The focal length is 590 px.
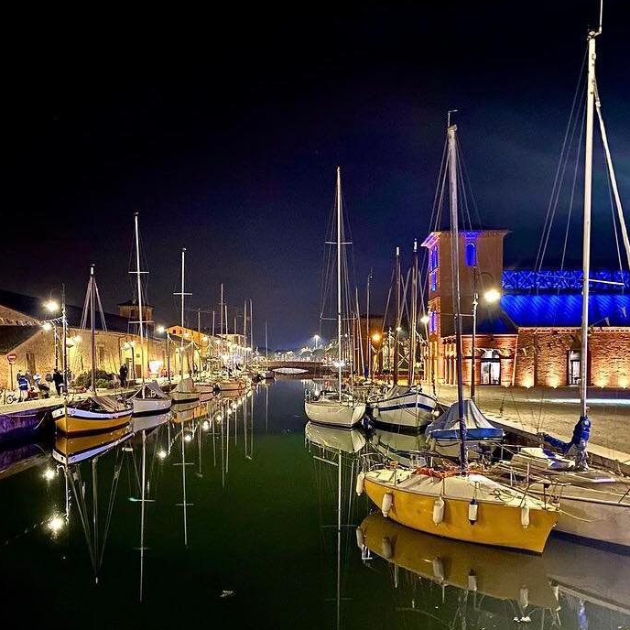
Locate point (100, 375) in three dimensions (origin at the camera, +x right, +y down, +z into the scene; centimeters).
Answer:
(-1741, 495, 4751)

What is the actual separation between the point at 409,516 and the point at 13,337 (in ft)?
110

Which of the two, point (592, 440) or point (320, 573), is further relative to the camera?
point (592, 440)

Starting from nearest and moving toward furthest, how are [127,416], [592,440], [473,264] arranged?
[592,440] → [127,416] → [473,264]

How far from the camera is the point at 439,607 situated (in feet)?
35.9

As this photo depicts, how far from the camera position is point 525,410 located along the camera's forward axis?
28196 mm

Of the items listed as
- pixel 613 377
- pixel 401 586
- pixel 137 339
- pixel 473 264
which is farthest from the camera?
pixel 137 339

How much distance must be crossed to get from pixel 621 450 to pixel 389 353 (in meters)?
46.2

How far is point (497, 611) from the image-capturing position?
10.7 meters

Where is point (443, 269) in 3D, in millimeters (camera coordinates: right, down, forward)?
(10694, -3758, 48657)

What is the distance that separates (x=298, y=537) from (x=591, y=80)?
14036 millimetres

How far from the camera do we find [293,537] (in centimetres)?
1486

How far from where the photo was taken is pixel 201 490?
19884 millimetres

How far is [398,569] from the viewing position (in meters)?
12.7

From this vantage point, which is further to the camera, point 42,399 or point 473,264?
point 473,264

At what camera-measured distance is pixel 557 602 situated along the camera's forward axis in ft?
35.9

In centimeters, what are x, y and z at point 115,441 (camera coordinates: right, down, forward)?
(-1025, 653, 3013)

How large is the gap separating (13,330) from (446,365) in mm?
32084

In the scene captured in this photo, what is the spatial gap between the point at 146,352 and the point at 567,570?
5737cm

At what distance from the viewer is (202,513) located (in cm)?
1706

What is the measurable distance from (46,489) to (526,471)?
15483mm

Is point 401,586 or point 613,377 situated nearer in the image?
point 401,586

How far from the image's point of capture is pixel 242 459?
25.6m
